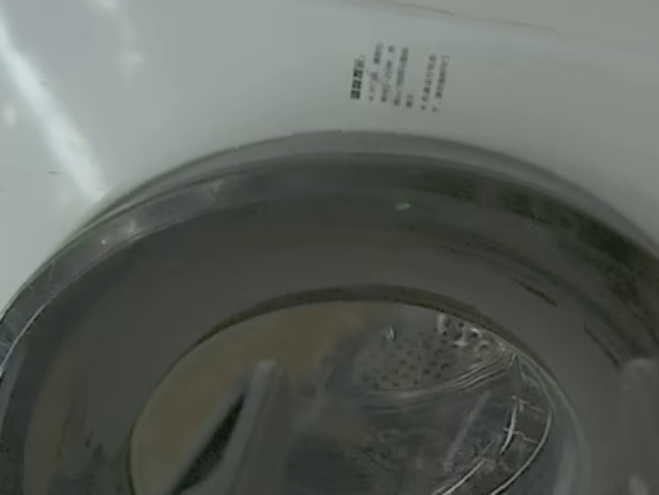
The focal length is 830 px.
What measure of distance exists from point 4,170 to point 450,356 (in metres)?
0.28

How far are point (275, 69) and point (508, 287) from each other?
0.16 metres

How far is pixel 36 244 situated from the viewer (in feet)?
1.58

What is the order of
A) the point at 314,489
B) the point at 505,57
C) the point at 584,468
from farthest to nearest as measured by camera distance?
the point at 314,489 → the point at 584,468 → the point at 505,57

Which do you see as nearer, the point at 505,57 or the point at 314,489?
the point at 505,57

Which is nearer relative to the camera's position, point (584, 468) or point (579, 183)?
point (579, 183)

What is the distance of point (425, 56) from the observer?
418 millimetres

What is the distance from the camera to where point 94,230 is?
1.397 feet

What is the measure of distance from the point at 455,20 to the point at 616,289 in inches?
6.16

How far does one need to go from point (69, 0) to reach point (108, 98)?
0.153ft

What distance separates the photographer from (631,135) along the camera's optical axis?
429 millimetres

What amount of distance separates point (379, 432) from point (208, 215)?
24.6 centimetres

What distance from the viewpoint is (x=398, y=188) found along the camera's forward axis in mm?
404

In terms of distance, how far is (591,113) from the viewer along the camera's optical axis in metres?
0.42

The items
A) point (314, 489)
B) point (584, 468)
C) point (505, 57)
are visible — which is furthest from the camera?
point (314, 489)

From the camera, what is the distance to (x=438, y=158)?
0.40 metres

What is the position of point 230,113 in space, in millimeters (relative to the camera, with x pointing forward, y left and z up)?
(439, 49, 66)

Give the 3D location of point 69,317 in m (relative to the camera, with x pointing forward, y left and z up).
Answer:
(0.449, 0.133, -0.037)

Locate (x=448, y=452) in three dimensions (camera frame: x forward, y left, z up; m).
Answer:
(0.596, -0.086, -0.150)

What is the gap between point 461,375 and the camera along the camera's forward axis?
0.56 m

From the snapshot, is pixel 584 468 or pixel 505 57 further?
pixel 584 468

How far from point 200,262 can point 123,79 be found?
9.5 cm

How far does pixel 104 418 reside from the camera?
507mm
